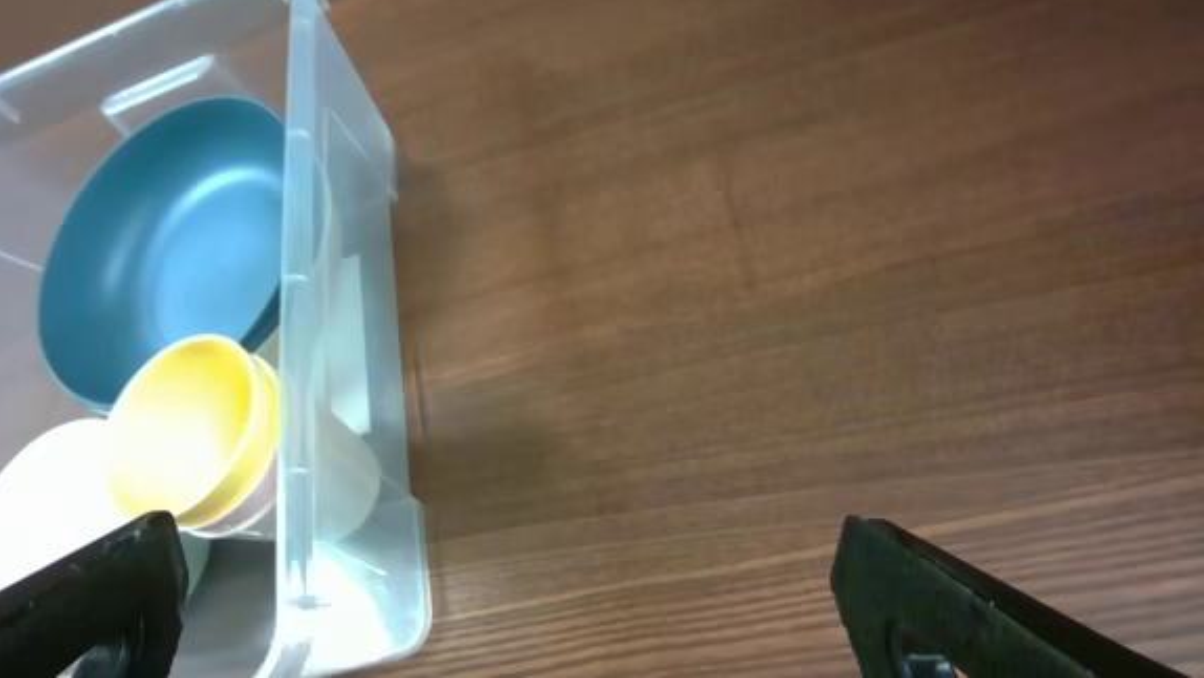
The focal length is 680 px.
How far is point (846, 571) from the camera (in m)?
0.094
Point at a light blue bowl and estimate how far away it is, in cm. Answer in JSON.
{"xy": [162, 271], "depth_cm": 45.7}
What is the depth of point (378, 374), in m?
0.379
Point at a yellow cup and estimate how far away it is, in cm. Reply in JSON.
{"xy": [194, 416], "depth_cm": 27.7}
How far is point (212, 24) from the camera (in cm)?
41.2
